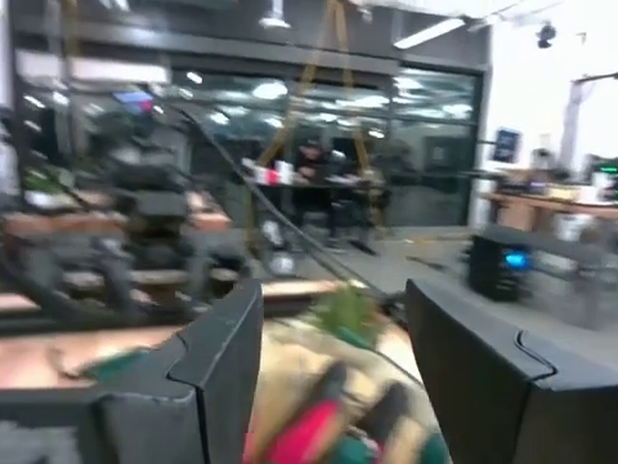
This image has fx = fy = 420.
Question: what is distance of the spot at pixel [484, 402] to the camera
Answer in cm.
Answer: about 7.1 cm

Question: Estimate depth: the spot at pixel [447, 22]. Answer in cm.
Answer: about 460.6 cm

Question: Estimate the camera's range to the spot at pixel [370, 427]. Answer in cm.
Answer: about 22.6 cm

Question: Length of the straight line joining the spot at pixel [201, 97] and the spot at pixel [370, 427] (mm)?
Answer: about 4193 mm

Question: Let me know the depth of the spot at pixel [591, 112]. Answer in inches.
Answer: about 145.4 in

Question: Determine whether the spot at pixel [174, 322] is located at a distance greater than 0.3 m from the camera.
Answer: yes

